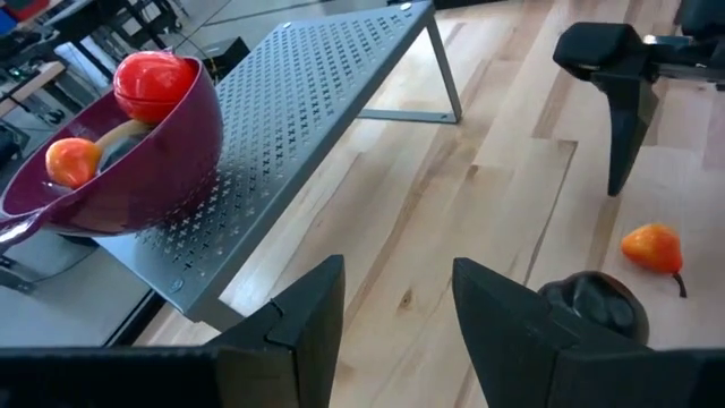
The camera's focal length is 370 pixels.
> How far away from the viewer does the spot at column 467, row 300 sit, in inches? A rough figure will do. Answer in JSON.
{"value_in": 4}
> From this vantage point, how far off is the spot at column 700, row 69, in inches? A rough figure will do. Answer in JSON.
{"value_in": 8}
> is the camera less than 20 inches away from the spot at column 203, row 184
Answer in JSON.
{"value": true}
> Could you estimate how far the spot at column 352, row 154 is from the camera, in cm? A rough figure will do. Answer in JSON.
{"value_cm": 45}
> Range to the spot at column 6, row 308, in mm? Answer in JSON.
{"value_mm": 2436}
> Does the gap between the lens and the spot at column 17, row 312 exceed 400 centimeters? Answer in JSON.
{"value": false}
